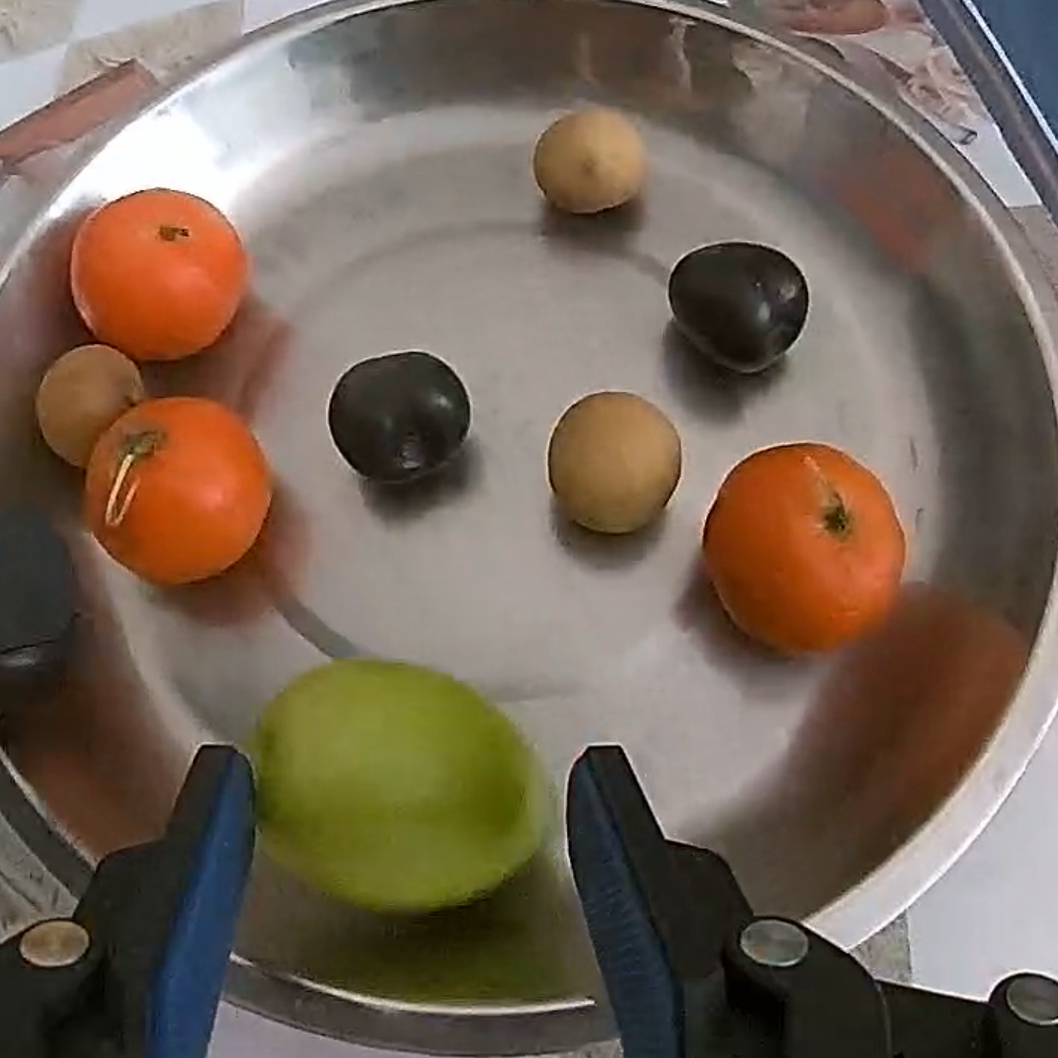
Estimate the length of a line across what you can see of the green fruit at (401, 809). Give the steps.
Actual size: about 3.7 cm
Opposite edges: (401, 663), (401, 912)
Size in the image = 912 - 663 = 249 px
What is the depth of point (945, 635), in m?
0.144
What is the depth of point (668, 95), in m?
0.200
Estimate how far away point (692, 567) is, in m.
0.170
